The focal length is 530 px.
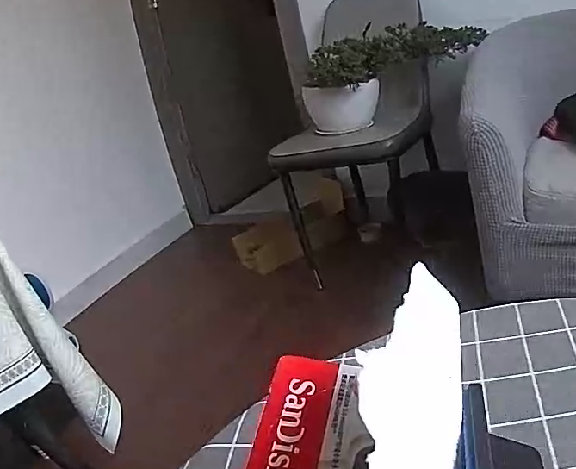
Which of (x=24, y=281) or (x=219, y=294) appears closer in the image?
(x=24, y=281)

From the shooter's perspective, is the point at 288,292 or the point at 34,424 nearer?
the point at 34,424

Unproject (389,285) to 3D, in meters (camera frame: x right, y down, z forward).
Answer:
(0.291, 0.148, 1.499)

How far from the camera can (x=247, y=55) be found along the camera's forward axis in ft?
8.91

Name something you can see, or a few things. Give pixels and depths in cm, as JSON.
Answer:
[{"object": "torn white SanDisk carton", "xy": [422, 414], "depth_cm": 8.7}]

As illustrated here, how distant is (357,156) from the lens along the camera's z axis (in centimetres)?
133.0

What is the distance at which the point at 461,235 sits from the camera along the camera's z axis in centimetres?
163.9

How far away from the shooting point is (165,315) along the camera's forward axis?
5.799 ft

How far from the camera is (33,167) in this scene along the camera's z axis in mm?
1898

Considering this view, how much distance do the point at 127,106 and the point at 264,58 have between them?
0.90m

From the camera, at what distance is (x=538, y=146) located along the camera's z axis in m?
1.13

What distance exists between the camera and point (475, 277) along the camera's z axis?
1.38 m

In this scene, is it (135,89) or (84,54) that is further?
(135,89)

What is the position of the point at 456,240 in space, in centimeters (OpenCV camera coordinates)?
(53.4, 1.7, 162.0)

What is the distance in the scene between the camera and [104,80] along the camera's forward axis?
7.022ft

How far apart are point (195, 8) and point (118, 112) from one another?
2.147 feet

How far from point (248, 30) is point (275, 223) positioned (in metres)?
1.29

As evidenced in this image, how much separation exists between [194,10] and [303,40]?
0.92 meters
